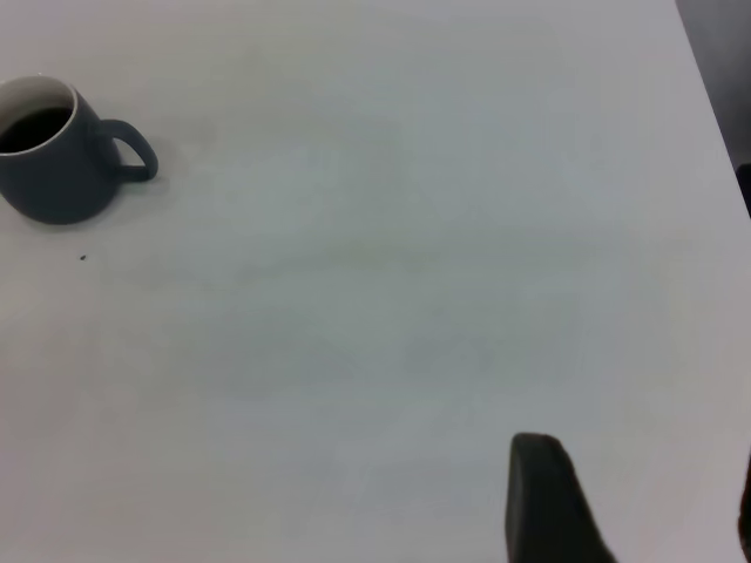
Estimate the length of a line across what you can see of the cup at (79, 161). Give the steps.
Actual size ~ 10.2 cm
Opposite edges: (79, 94), (79, 221)
Size in the image = 221 - 94 = 127 px
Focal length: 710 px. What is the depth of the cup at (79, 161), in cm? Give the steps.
Distance = focal length * actual size / size in the image = 710 * 10.2 / 127 = 57.0 cm
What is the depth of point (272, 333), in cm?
52.3
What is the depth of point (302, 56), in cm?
66.6
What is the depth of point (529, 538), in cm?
8.8
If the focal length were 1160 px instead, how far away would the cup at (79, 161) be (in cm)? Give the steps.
Distance = focal length * actual size / size in the image = 1160 * 10.2 / 127 = 93.2 cm
